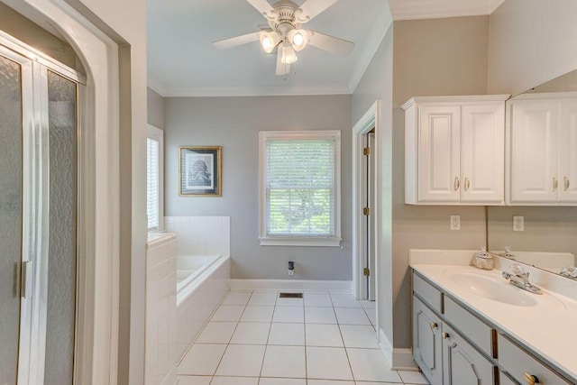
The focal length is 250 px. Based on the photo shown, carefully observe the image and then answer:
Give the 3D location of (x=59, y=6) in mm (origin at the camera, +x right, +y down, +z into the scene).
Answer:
(-851, -691, 916)

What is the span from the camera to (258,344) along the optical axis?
2.13 m

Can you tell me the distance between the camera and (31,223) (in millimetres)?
899

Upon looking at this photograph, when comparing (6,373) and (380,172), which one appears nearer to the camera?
(6,373)

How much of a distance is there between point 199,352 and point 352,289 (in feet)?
6.51

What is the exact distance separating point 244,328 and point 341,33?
9.55 feet

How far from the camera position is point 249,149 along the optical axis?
131 inches

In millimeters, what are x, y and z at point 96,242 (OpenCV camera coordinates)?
(-858, 225, 1097)

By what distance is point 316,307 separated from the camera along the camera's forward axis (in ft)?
9.30

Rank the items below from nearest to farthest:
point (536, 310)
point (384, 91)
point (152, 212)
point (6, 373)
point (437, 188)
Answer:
point (6, 373)
point (536, 310)
point (437, 188)
point (384, 91)
point (152, 212)

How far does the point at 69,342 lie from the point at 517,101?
2.80m

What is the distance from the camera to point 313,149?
331 centimetres

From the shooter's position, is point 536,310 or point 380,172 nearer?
point 536,310

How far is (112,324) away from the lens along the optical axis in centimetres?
118

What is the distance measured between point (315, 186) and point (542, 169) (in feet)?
7.08

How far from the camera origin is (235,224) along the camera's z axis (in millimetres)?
3373

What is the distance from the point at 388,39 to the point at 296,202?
6.72ft

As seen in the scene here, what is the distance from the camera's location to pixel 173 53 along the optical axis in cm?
254

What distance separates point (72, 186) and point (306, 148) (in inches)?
103

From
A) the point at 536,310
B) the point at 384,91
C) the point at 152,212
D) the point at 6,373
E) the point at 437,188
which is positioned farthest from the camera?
the point at 152,212

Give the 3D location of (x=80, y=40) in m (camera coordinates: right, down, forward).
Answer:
(-0.85, -0.63, 1.01)

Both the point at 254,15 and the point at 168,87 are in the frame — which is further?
the point at 168,87

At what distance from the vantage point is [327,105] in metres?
3.29
